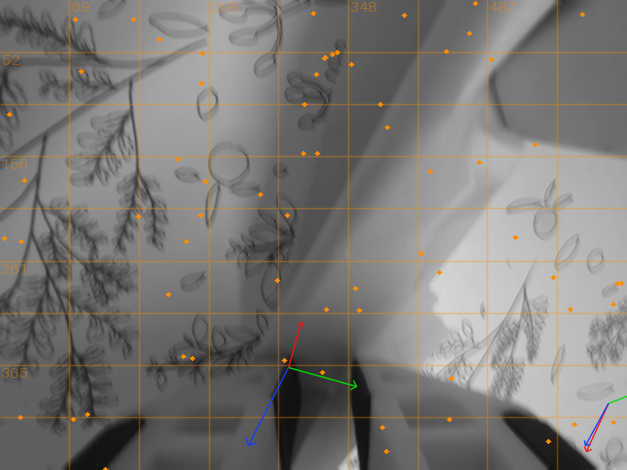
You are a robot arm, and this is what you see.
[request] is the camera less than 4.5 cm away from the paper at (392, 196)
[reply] No
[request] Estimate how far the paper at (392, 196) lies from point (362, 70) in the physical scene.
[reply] 3.2 cm
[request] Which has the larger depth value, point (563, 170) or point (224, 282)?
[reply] Point (563, 170)
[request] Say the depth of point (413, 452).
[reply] 5.4 cm
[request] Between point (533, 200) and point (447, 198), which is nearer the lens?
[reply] Point (447, 198)
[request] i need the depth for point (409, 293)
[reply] 9.4 cm
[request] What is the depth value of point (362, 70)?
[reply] 8.8 cm
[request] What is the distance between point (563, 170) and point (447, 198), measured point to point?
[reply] 5.0 cm
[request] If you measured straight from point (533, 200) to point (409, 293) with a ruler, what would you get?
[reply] 4.8 cm
